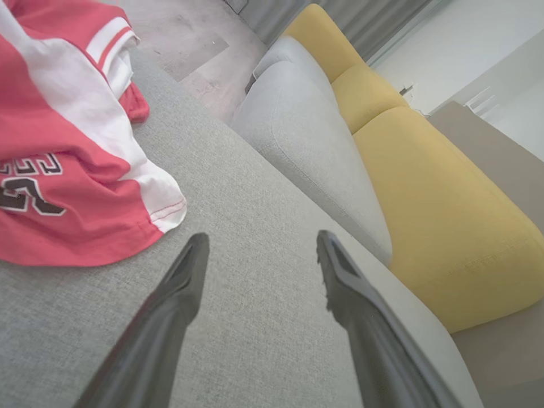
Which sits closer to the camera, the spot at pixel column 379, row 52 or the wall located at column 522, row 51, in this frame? The wall located at column 522, row 51 is nearer.
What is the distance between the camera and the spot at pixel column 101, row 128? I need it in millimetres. It's about 168 millimetres away.
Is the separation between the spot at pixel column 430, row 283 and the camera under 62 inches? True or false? True.
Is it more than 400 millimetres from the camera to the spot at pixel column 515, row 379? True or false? True.
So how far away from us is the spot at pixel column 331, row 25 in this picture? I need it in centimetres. The depth is 253.3 centimetres.
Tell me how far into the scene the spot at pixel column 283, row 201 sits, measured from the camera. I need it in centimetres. The spot at pixel column 283, row 201 sits about 37.6 centimetres away.
